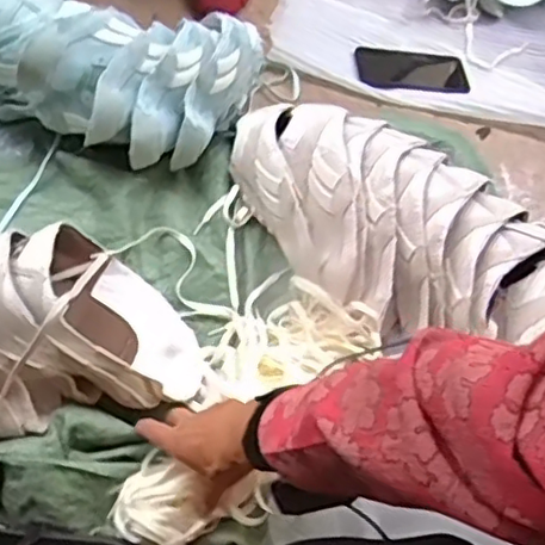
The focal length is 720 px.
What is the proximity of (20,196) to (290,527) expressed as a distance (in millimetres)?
470

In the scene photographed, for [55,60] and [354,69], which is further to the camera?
[354,69]

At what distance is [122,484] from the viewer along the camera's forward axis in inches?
27.30

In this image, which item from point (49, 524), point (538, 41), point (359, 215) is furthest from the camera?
point (538, 41)

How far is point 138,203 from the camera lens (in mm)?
818

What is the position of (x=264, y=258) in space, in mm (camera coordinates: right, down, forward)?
(-11, -17, 830)

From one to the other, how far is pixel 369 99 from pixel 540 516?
2.518 feet

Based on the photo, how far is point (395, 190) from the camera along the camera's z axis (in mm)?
746

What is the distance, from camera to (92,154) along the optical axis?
845 mm

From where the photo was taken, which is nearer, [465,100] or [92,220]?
[92,220]

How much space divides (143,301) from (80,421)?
15.1cm

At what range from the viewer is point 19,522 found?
68.1 centimetres

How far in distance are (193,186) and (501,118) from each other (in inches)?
17.99

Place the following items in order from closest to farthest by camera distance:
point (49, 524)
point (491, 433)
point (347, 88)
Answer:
1. point (491, 433)
2. point (49, 524)
3. point (347, 88)

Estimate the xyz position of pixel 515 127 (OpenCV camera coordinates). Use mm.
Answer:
(332, -202, 1032)

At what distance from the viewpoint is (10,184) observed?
0.84 m

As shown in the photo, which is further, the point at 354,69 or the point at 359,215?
the point at 354,69

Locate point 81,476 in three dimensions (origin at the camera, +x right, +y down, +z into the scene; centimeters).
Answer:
(-18.2, 19.3, 68.3)

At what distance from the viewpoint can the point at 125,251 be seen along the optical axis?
0.81 metres

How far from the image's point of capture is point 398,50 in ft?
3.54

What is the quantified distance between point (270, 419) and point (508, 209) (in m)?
0.39

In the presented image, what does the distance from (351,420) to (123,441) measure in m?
0.34

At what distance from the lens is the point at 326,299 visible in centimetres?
75.5
